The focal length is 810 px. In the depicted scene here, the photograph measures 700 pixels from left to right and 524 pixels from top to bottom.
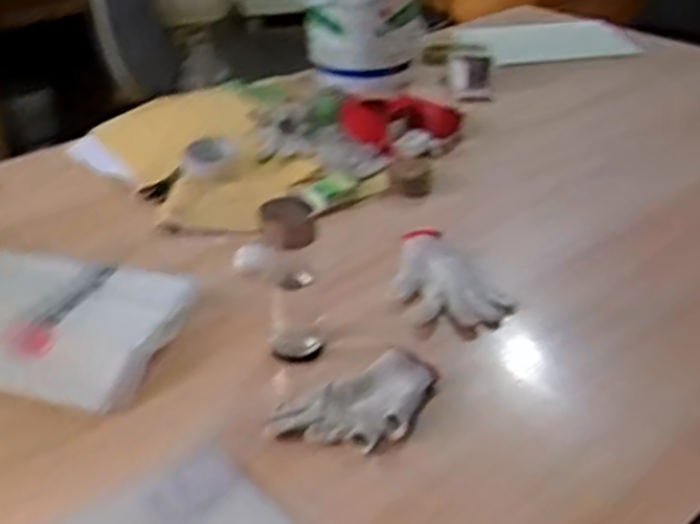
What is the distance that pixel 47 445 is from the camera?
82.0cm

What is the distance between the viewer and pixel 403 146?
134.7 centimetres

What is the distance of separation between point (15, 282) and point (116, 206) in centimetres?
23.6

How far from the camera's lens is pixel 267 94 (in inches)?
60.57

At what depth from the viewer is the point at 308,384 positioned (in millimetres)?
911

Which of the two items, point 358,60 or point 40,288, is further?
point 358,60

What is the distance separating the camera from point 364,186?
1281 millimetres

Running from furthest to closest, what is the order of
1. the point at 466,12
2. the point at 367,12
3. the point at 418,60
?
the point at 466,12 > the point at 418,60 > the point at 367,12

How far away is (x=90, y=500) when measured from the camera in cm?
75.2

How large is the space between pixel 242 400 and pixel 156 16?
3.240ft

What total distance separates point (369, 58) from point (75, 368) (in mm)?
915

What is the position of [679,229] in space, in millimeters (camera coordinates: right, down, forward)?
(491, -48, 1218)

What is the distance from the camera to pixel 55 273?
1042 mm

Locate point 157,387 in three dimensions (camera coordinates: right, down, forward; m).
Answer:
(-0.206, 0.134, 0.870)

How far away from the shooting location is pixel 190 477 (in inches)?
30.33

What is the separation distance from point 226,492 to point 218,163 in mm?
642

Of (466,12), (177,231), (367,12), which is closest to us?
(177,231)

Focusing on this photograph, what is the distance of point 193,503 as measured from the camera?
746mm

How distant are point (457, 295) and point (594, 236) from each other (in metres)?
0.45

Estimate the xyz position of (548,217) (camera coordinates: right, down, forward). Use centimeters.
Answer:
(33.5, -7.6, 137.8)

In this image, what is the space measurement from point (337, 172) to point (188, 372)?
0.50 m

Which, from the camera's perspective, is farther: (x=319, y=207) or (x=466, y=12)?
(x=466, y=12)
